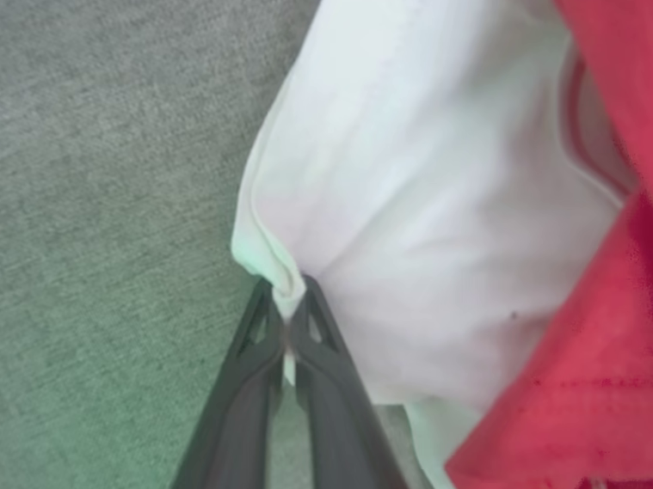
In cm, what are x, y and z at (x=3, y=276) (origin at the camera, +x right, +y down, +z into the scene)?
(-7.2, 0.7, 8.9)

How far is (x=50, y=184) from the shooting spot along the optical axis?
3.42 inches

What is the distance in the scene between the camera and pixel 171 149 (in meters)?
0.090

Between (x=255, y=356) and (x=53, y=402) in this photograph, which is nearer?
(x=255, y=356)

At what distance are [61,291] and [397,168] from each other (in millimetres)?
80

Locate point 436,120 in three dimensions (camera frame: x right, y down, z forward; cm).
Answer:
(2.4, -2.7, 9.5)

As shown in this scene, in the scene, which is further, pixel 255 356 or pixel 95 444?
pixel 95 444

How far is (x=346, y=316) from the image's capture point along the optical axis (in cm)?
9.7

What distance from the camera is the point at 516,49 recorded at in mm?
93

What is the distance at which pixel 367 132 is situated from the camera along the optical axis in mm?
92

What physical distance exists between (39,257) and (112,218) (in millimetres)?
18

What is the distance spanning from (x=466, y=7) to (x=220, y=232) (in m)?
0.073

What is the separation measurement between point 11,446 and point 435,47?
13.4 centimetres

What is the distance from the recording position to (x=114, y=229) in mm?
91

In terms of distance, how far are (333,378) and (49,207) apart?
0.231 ft

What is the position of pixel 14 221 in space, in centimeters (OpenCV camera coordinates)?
(-6.8, -0.5, 8.7)

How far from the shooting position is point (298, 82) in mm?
87

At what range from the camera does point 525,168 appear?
96 mm

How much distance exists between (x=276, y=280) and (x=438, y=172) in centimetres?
4.3

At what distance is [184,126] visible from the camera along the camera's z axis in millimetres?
89
